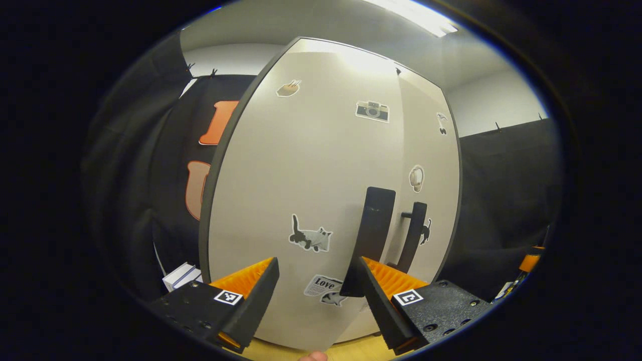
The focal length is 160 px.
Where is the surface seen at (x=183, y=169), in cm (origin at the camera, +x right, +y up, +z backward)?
(-67.3, 7.7, -58.1)

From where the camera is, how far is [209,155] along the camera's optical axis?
2.092ft

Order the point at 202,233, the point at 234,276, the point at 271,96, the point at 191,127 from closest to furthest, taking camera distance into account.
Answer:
the point at 234,276, the point at 202,233, the point at 271,96, the point at 191,127

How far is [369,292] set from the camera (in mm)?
91

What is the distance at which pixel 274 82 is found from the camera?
244 millimetres

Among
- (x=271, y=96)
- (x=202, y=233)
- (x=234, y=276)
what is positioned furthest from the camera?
(x=271, y=96)

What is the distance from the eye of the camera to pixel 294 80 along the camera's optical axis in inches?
9.90

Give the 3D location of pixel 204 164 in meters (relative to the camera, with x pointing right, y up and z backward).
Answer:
(-0.554, 0.102, -0.627)

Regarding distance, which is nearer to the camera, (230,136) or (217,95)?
(230,136)

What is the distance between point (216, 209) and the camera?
7.85 inches

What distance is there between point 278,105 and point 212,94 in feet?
2.715

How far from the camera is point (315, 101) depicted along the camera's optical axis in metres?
0.249

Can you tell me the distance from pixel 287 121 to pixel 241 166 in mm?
108

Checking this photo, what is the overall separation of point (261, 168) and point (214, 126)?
696mm

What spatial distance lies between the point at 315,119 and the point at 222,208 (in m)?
0.213

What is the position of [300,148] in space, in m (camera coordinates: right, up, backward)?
(-0.028, 0.059, -0.232)

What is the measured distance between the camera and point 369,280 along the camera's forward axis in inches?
3.91

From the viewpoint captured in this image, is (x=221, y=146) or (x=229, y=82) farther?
(x=229, y=82)

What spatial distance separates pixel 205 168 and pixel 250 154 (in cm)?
60.3

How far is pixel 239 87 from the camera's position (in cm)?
70.5

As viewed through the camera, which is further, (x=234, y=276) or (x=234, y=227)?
(x=234, y=227)

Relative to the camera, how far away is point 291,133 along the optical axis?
0.234 metres

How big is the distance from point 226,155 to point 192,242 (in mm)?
744
